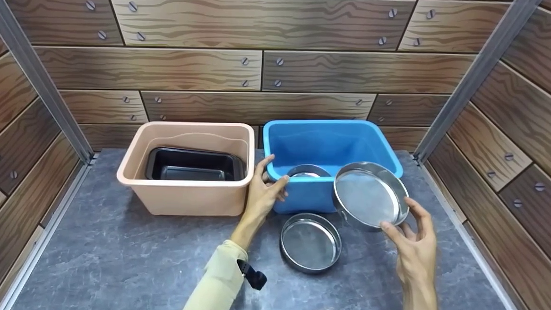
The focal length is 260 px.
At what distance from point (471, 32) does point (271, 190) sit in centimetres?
65.7

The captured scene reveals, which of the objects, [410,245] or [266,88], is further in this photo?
[266,88]

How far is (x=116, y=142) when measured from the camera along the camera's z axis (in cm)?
84.5

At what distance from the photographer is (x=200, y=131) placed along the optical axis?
2.441ft

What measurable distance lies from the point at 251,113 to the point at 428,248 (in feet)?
1.861

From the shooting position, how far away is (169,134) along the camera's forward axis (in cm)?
72.8

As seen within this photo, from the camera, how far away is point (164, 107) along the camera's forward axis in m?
0.764

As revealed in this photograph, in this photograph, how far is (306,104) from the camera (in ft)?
2.630

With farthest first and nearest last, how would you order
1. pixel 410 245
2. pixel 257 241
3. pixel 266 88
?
pixel 266 88 → pixel 257 241 → pixel 410 245

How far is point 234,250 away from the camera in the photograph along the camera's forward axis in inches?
18.94

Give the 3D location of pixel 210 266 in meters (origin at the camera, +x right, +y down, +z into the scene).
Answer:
(-0.120, 0.206, 0.467)

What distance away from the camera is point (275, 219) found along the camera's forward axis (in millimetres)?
719

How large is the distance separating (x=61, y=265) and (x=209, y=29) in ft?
2.219

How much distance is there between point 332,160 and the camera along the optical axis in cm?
87.0

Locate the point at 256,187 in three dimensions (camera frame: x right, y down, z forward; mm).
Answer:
(-42, 72, 562)

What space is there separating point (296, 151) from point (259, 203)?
328 mm

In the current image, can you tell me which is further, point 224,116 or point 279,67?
point 224,116

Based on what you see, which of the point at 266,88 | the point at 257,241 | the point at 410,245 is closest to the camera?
the point at 410,245

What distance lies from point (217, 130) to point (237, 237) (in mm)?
358

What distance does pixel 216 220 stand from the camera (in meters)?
0.706

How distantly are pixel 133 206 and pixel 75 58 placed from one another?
0.423 m

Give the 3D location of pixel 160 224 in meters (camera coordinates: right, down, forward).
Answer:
(-0.312, 0.191, 0.679)
